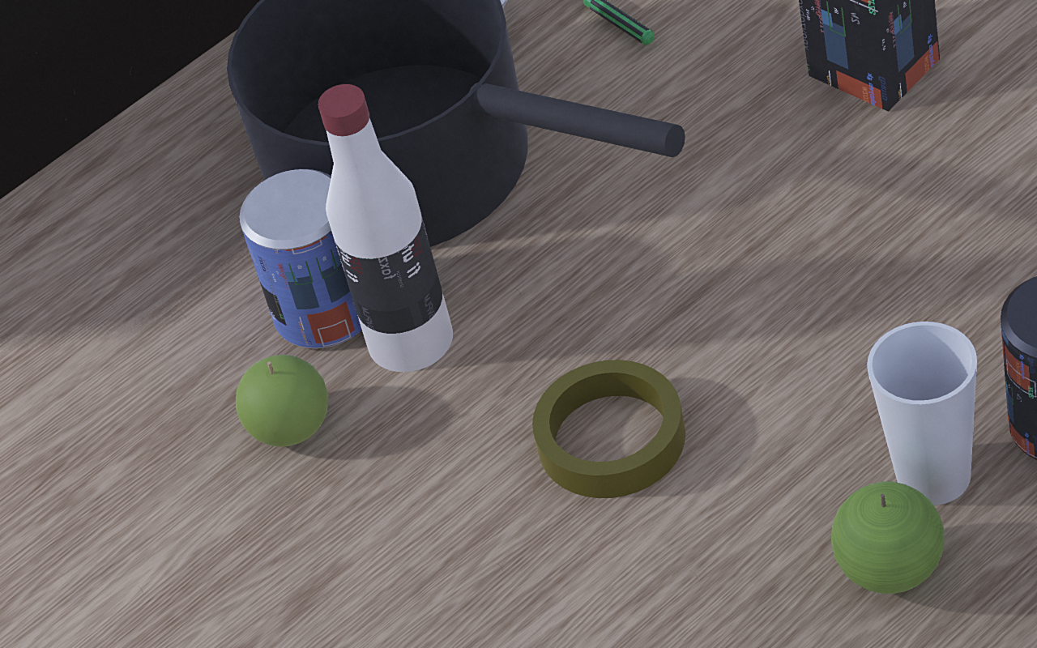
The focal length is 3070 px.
Would you say the can located at 299,259 sits under 3.8 m away from the camera? Reply YES or NO.
=> YES
Tell me the distance from the camera to the cup located at 927,406.
=> approximately 1.87 m
please estimate depth for the bottle located at 381,241
=> approximately 2.01 m
Quick one: depth of pixel 332,218?
=> approximately 2.01 m
For this image, determine the depth of pixel 859,239.
=> approximately 2.12 m
Estimate the true distance between the cup located at 927,406 and pixel 785,394.
=> approximately 0.18 m
